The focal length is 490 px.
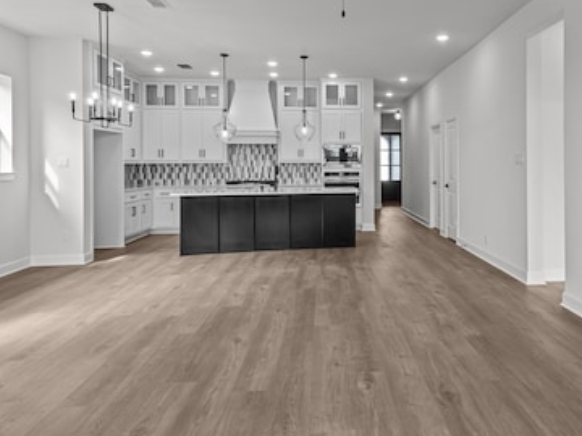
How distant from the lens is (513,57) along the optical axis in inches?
202

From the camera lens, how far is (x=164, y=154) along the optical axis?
9732 millimetres

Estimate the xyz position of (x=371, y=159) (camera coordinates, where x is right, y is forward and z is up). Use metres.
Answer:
(1.63, 9.68, 1.19)

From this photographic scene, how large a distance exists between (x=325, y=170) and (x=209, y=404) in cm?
713

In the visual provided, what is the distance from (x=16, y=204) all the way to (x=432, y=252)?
555cm

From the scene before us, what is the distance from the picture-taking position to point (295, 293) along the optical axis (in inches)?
205

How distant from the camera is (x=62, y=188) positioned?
7.01 metres

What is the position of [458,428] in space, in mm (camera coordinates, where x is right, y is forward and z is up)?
(829, 2421, -1029)

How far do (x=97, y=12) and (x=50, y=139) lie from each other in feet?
6.69

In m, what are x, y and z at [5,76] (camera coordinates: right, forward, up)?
(-3.41, 6.50, 1.76)

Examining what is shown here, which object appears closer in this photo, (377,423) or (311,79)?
(377,423)

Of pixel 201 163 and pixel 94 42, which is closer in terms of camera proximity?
pixel 94 42

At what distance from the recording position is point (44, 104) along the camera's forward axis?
272 inches

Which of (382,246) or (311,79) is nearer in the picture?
(382,246)

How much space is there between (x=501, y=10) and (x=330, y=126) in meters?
4.83

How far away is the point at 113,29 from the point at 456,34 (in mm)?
4337

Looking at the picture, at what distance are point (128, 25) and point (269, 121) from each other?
12.5ft

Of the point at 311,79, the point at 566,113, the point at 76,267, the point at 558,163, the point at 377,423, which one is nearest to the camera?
the point at 377,423

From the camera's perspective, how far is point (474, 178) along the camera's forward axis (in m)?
6.84

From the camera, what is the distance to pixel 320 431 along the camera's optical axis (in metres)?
2.51

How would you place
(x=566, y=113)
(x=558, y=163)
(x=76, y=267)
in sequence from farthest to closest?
(x=76, y=267) > (x=558, y=163) > (x=566, y=113)

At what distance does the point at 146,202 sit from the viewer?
9743 mm

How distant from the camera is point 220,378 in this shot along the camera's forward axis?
3244 millimetres
